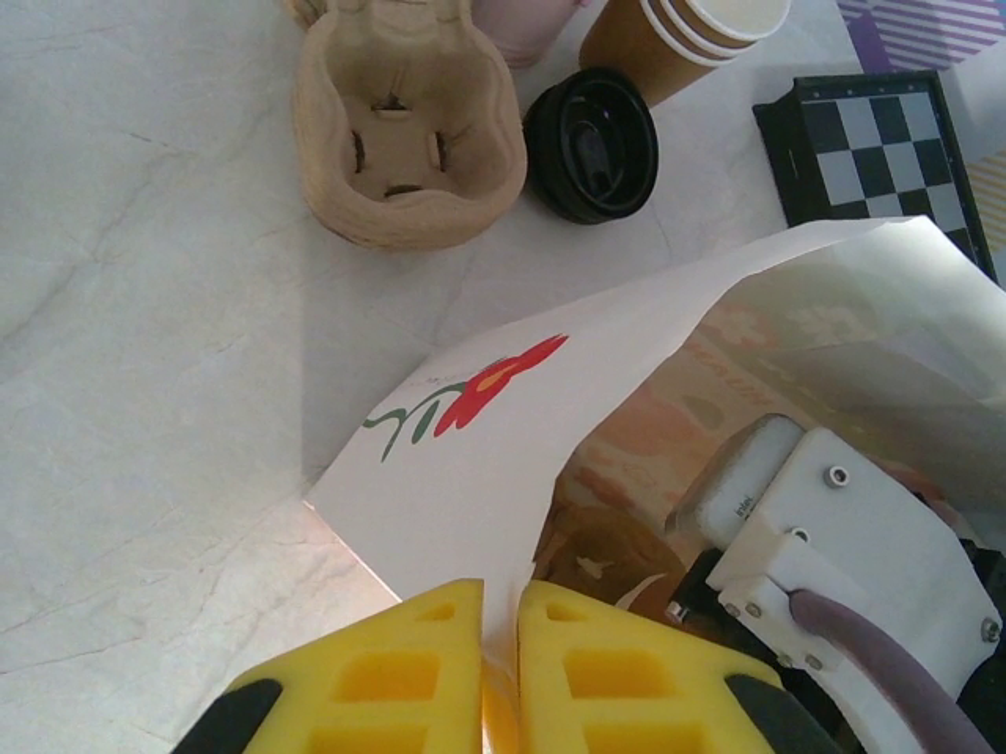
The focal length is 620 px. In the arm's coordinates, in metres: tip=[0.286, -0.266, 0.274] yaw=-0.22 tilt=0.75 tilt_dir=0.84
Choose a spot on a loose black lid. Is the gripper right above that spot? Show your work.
Loose black lid: pixel (593, 145)
Where the gripper would land: (413, 577)
Gap right in the picture ≈ 0.168 m
Gap up in the picture ≈ 0.235 m
Picture right, in the arm's axes = (cos(yaw), sin(yaw)) = (cos(-0.22), sin(-0.22)) = (0.976, -0.218)
Picture up, in the arm's axes = (-sin(yaw), cos(yaw)) = (0.218, 0.976)
Move = gap right × picture right + gap up × picture up = 0.168 × (0.976, -0.218) + 0.235 × (0.218, 0.976) = (0.215, 0.193) m
Goal = tip + move = (0.286, -0.266) + (0.215, 0.193) = (0.501, -0.073) m
Distance to move = √(0.215² + 0.193²) = 0.289 m
Lined up (within 0.02 m)? 0.289 ≥ 0.02, so no
